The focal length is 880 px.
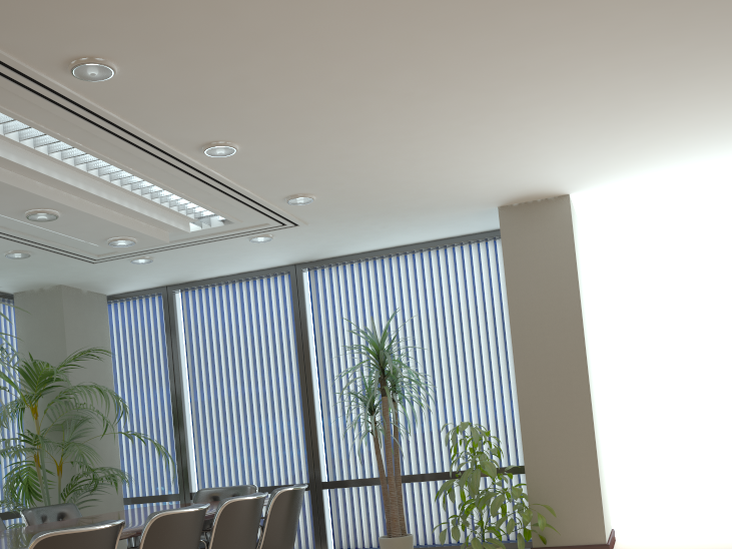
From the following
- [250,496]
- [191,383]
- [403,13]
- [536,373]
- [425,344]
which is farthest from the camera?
[191,383]

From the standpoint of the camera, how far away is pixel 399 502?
790 centimetres

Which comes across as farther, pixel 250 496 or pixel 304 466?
pixel 304 466

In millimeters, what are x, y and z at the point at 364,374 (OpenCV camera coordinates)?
(-9, 1009, 8935)

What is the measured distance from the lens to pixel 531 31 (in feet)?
15.0

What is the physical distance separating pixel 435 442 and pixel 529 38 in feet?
15.9

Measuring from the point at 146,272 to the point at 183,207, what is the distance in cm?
220

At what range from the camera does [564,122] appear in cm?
589

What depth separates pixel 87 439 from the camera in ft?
29.5

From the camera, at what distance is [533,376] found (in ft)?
24.5

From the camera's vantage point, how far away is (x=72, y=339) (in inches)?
357

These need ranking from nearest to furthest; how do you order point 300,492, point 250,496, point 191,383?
point 250,496
point 300,492
point 191,383

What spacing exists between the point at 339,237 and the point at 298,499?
275cm

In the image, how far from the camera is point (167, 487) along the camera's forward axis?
939 centimetres

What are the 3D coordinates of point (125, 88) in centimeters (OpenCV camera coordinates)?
(-123, -94, 469)

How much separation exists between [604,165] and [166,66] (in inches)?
145

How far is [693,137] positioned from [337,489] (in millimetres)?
4698

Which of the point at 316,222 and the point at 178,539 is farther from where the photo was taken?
the point at 316,222

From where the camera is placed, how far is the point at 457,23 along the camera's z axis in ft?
14.4

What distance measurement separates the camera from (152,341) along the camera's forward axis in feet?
32.0

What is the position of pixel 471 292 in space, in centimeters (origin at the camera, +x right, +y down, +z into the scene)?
(103, 18, 872)

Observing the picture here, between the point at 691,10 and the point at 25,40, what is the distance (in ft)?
10.2
